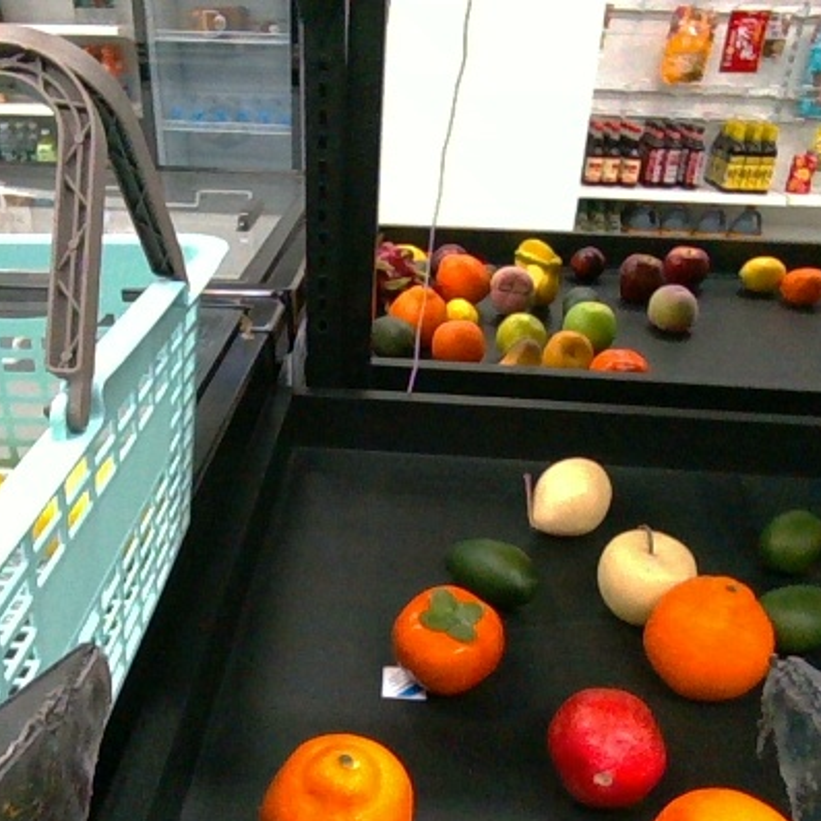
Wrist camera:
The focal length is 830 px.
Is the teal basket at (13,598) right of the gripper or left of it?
left
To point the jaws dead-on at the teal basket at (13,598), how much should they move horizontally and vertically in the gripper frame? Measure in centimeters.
left 12.4, down 9.3
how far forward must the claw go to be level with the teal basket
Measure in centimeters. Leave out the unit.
14.2
